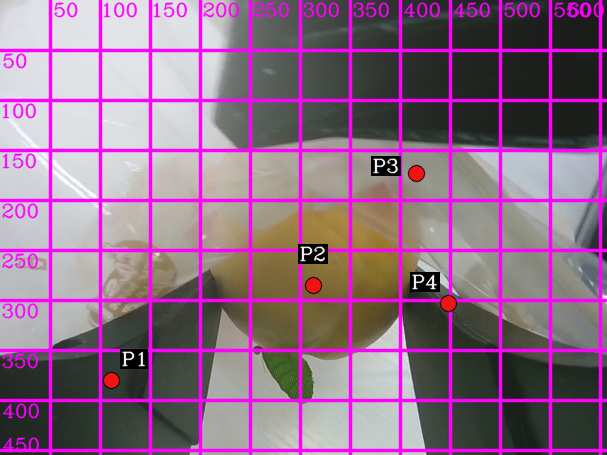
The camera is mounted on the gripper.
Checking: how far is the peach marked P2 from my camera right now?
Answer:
~11.2 cm.
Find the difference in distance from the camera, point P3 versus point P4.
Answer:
~10.5 cm.
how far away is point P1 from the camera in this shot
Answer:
~6.6 cm.
